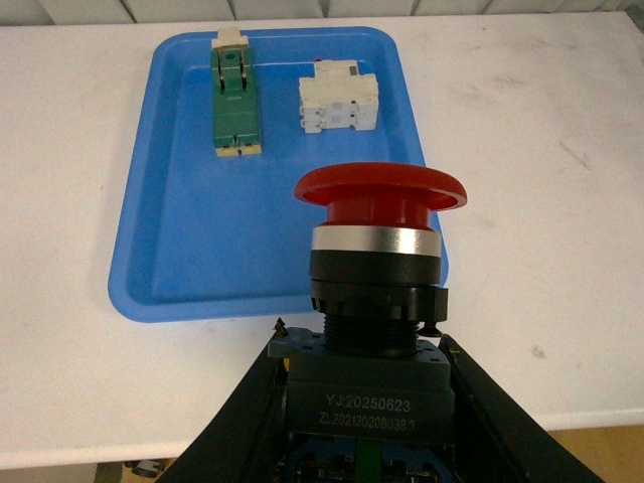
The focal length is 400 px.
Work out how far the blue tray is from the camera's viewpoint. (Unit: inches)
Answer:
~13.6 inches.
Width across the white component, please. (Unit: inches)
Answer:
~2.9 inches.
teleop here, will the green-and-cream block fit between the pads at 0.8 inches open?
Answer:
No.
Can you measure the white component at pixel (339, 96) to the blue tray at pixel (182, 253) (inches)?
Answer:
~8.1 inches.
